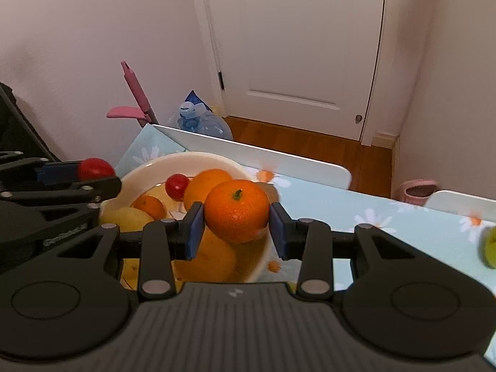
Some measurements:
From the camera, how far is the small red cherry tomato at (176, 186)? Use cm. Approximately 31 centimetres.
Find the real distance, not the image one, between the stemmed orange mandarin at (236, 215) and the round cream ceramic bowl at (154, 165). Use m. Somewhere around 0.23 metres.
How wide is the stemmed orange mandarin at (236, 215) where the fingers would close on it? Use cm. About 3 centimetres.
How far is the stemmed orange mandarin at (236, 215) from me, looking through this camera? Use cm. It's 12 centimetres away.
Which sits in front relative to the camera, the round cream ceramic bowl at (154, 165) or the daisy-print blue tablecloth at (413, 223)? The daisy-print blue tablecloth is closer to the camera.
